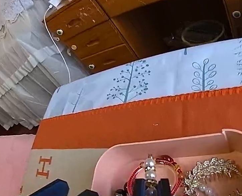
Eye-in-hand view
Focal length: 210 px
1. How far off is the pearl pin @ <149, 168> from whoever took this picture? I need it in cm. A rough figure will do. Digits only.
13
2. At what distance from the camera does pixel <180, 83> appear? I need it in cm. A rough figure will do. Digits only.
29
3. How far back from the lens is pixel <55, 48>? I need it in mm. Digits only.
1175
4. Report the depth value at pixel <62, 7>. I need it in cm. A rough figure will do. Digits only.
89
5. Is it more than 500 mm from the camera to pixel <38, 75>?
Yes.
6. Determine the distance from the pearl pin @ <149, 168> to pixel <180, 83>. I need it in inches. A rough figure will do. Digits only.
7
